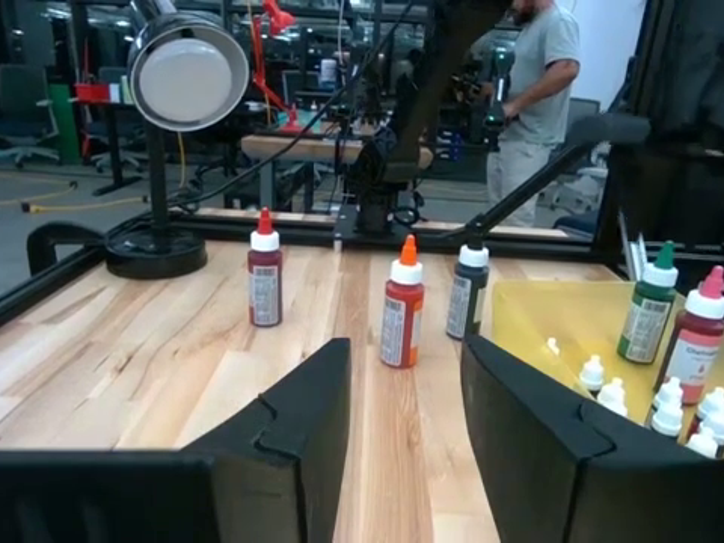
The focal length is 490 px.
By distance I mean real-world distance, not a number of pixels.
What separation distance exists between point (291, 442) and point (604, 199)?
2.699ft

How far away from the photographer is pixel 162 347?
0.454 metres

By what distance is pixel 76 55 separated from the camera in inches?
143.68

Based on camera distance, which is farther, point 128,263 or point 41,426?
point 128,263

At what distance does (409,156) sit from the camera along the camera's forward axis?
69.2cm

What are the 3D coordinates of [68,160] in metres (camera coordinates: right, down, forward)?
(-2.358, -0.891, 3.917)

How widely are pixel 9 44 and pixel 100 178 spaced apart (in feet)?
3.626

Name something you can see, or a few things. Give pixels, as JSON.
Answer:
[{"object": "person", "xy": [543, 62]}]

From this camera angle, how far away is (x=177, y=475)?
36 millimetres

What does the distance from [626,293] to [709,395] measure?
0.507 feet

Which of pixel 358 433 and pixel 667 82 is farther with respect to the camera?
pixel 667 82

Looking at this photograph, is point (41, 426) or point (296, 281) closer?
point (41, 426)

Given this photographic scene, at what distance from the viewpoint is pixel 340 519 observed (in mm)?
286

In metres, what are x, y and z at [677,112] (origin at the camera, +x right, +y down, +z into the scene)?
(0.244, -0.123, 0.374)

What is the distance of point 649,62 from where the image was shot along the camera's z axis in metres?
0.694

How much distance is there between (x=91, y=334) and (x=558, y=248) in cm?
66.4

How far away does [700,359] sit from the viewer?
0.368 metres

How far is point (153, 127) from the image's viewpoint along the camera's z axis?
1.829 feet
